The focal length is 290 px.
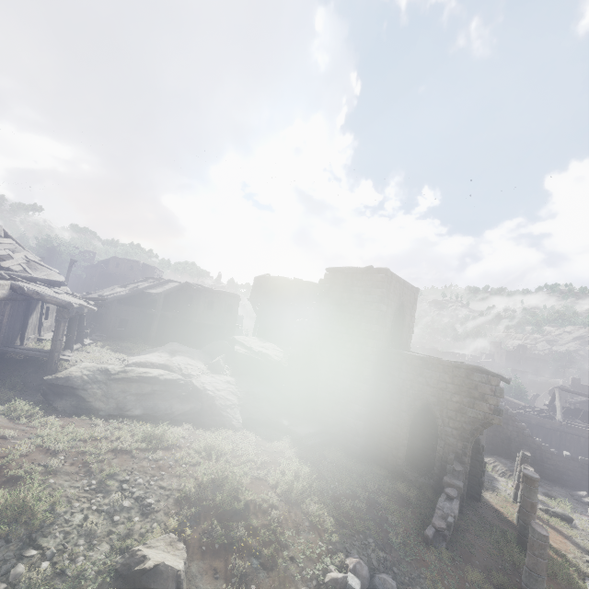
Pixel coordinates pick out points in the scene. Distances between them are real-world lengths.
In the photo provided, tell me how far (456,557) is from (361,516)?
3.40 meters

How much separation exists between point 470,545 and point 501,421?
5037mm

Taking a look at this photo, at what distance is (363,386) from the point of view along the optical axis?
53.8 feet

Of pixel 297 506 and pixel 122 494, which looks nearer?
pixel 122 494

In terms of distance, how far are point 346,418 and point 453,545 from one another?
22.5ft

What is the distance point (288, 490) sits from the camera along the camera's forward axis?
10.4m

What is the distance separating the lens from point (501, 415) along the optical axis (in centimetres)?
1328

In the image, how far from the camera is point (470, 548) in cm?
1112

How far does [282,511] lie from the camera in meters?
9.48

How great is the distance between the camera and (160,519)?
802 cm

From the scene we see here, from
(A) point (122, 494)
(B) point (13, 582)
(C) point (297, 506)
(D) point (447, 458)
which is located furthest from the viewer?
(D) point (447, 458)

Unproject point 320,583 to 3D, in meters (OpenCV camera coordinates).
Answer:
(0.69, 7.62, 7.77)

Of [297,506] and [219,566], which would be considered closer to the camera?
[219,566]

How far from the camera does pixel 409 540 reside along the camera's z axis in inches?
405

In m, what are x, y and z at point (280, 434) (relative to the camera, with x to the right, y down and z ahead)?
(-0.75, 7.38, 15.48)

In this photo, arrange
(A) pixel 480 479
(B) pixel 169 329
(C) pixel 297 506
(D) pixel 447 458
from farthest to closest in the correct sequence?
1. (B) pixel 169 329
2. (A) pixel 480 479
3. (D) pixel 447 458
4. (C) pixel 297 506

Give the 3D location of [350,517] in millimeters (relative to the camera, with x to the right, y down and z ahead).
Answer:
(1991, 7981, 10531)

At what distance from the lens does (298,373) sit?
1945 centimetres

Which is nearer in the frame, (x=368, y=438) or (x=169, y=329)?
(x=368, y=438)

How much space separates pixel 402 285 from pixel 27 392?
20.1 metres

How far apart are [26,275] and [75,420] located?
378 inches

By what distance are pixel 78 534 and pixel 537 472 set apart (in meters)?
31.4

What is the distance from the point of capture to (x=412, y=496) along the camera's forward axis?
1323 cm
